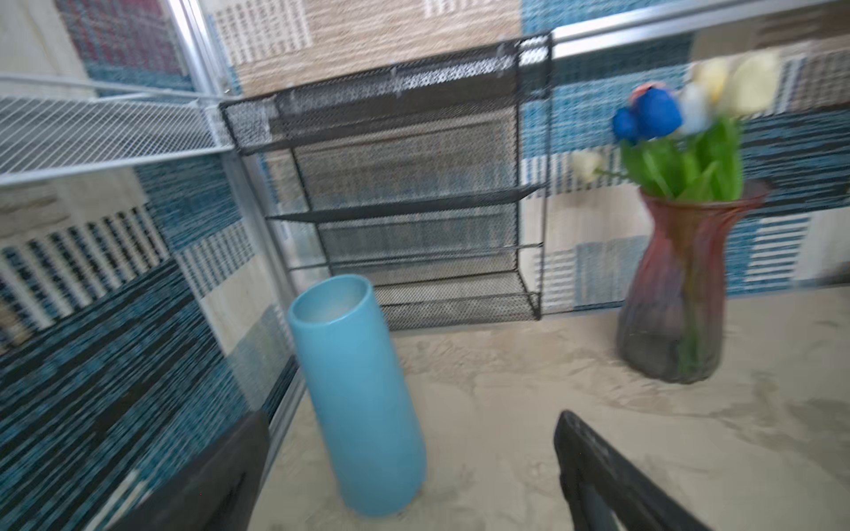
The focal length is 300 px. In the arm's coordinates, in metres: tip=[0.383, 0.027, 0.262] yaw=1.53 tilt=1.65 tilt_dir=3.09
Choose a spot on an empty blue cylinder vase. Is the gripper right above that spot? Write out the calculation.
Empty blue cylinder vase: at (359, 395)
Spot straight below the gripper: below the image
Error right in the image ≈ -0.055 m
Error up in the image ≈ 0.118 m
Image right, in the arm's axes = (cos(yaw), sin(yaw)) = (cos(1.53), sin(1.53)) = (0.041, 0.999)
Image up, in the arm's axes = (-sin(yaw), cos(yaw)) = (-0.999, 0.041)
Move = error right × image right + error up × image up = -0.055 × (0.041, 0.999) + 0.118 × (-0.999, 0.041) = (-0.120, -0.050) m
Goal = tip + move = (0.383, 0.027) + (-0.120, -0.050) = (0.263, -0.023) m
Distance to move = √((-0.120)² + (-0.050)²) = 0.130 m
Lined up (within 0.02 m)? 0.130 ≥ 0.02, so no
